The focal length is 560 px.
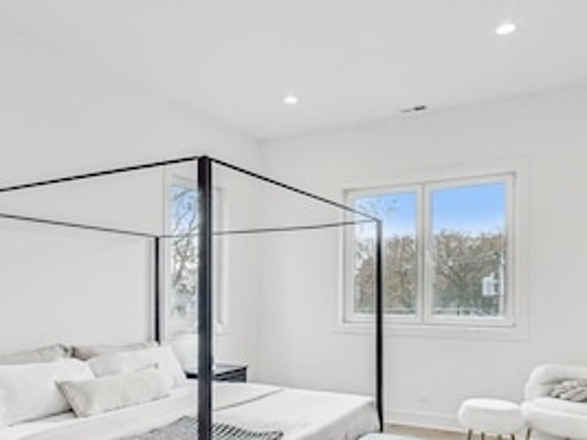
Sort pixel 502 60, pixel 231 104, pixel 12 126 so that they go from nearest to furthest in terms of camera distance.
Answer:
pixel 12 126
pixel 502 60
pixel 231 104

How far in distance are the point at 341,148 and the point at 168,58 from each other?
88.3 inches

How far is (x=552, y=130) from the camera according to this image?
513 cm

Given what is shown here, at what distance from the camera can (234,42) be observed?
4246mm

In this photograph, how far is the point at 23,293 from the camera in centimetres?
377

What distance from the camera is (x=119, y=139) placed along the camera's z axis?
469 cm

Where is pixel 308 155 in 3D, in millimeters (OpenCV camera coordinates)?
(160, -644, 6306)

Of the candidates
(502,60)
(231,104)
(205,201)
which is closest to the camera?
(205,201)

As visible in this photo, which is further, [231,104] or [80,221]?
[231,104]

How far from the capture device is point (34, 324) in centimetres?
379

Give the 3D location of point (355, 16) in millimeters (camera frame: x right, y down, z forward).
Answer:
(387, -1251, 3873)

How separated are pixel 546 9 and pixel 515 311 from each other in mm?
2489

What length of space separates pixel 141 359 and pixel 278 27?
8.16 feet

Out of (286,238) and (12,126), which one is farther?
(286,238)

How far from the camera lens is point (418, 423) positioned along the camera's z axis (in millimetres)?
5301

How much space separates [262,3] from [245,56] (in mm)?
779

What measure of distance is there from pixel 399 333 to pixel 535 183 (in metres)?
1.83

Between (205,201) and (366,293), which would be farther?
(366,293)

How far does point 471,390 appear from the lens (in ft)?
16.7

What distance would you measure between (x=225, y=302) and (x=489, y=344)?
103 inches

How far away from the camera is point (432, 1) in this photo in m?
3.69

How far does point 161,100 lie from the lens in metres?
5.20

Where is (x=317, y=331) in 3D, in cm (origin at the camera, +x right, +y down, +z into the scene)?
(26, 123, 597)
